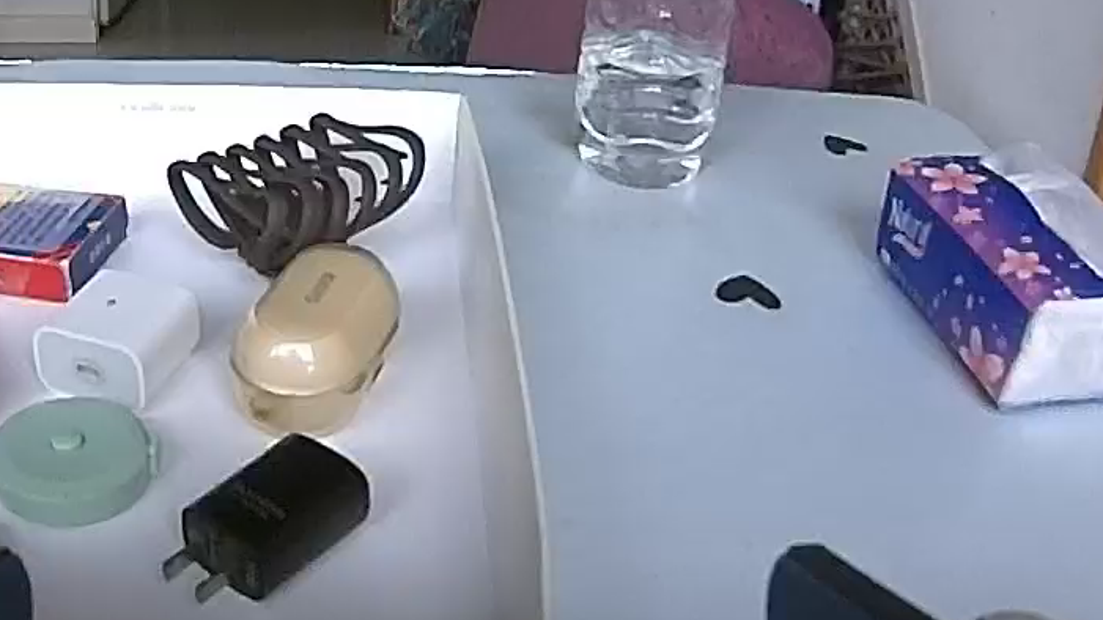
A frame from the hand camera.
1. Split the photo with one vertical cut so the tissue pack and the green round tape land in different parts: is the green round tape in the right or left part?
Left.
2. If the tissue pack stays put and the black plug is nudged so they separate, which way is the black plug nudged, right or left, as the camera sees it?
Left.
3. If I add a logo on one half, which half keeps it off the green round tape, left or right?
Right.
